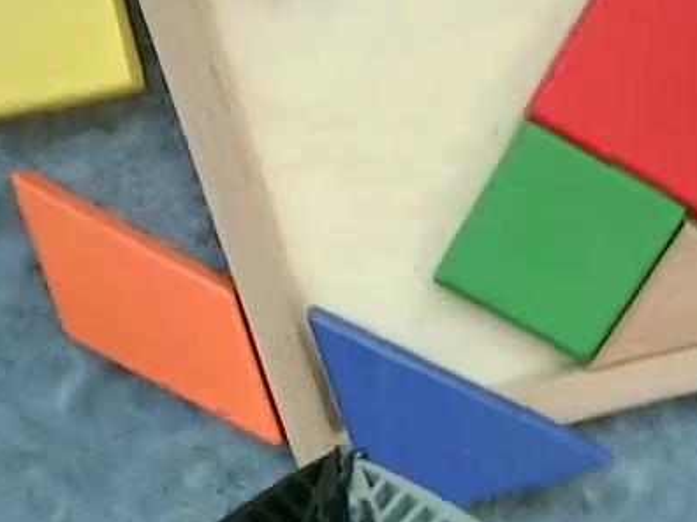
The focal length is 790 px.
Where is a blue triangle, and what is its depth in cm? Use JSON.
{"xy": [447, 424], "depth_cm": 16.2}
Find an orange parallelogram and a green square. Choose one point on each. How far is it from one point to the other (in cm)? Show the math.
Orange parallelogram: pixel (148, 308), depth ≈ 15.8 cm
Green square: pixel (564, 241), depth ≈ 15.1 cm
Offset in the image plane ≈ 8.2 cm
Depth offset = 15.8 - 15.1 = 0.7 cm
Straight-line distance = √(offset in the image plane² + depth offset²) = √(8.2² + 0.7²) = 8.2 cm
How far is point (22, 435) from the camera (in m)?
0.175
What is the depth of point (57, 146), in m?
0.160
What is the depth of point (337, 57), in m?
0.152
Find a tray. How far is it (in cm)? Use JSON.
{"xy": [233, 183], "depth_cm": 15.2}
